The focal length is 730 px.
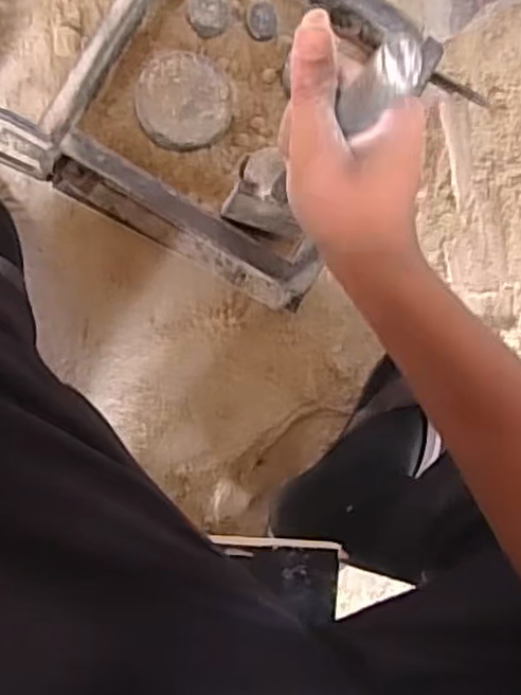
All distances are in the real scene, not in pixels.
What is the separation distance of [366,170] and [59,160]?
31.2cm

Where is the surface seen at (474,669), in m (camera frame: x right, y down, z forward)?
(0.122, 0.182, 0.418)

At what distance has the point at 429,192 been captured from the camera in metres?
0.712

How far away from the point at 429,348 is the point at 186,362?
0.362 metres

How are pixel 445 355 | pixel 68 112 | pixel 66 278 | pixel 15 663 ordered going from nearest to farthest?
pixel 15 663 → pixel 445 355 → pixel 68 112 → pixel 66 278

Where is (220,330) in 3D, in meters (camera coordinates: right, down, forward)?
(-0.037, -0.017, 0.685)

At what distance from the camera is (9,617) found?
290 mm

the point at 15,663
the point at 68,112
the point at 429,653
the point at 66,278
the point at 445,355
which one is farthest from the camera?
the point at 66,278

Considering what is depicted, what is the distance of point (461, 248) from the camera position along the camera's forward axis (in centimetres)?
72.1

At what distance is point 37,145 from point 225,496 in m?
0.345

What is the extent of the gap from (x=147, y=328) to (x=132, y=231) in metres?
0.089

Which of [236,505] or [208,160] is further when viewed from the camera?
[236,505]

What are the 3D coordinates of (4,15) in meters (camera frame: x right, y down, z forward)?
(-0.227, -0.295, 0.650)

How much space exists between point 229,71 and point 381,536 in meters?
0.382

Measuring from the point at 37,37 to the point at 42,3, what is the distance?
31 millimetres

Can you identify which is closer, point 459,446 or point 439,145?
point 459,446

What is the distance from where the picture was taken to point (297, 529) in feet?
2.043

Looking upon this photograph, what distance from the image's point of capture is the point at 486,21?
2.355ft

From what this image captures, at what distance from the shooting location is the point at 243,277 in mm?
669

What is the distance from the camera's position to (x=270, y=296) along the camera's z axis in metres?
0.673

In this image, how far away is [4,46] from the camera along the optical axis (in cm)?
65.2

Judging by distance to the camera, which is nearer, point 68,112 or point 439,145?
point 68,112

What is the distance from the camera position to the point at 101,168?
0.545 metres
